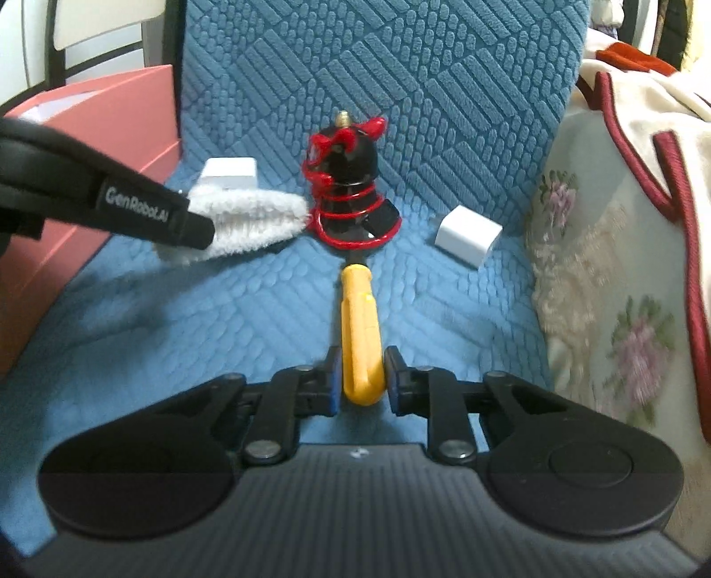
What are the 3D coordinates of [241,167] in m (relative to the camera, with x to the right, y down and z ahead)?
(-0.104, -0.096, 0.265)

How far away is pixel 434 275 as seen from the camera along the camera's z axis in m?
0.242

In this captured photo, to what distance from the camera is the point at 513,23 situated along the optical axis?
182 millimetres

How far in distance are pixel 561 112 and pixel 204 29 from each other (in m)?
0.329

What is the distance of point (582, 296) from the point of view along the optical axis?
189 millimetres

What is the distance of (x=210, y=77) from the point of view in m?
0.245

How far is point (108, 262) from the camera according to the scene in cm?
20.3

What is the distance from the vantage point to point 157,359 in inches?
6.31

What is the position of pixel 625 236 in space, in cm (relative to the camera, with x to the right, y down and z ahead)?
(16.2, -2.5, 15.2)

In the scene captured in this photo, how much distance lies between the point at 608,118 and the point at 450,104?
0.430 ft

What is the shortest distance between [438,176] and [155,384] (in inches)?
10.57

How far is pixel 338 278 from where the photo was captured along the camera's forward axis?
0.226 meters

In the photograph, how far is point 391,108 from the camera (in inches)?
9.89

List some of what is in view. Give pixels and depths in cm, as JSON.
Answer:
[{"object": "smaller white charger", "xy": [465, 236], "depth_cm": 24.7}, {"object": "blue quilted seat cushion", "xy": [222, 320], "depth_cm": 18.8}, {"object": "yellow screwdriver handle", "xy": [359, 328], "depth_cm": 15.3}]

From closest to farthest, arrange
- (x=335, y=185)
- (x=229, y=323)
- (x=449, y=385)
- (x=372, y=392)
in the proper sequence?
(x=449, y=385), (x=372, y=392), (x=229, y=323), (x=335, y=185)

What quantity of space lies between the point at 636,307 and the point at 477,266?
0.443ft

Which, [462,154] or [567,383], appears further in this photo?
[462,154]

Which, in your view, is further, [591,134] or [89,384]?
[591,134]
